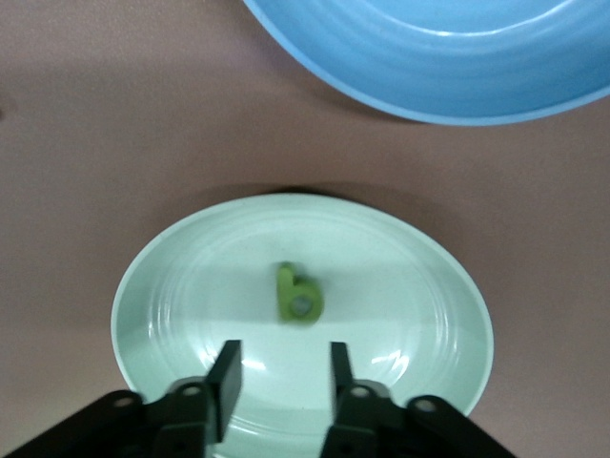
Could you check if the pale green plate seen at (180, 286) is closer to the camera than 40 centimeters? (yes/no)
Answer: Yes
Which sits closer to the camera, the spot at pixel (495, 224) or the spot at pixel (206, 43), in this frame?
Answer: The spot at pixel (206, 43)
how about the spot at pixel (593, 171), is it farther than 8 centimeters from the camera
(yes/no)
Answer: Yes
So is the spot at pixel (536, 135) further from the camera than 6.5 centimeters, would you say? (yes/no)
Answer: Yes
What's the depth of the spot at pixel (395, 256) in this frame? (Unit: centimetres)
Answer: 17.9 centimeters
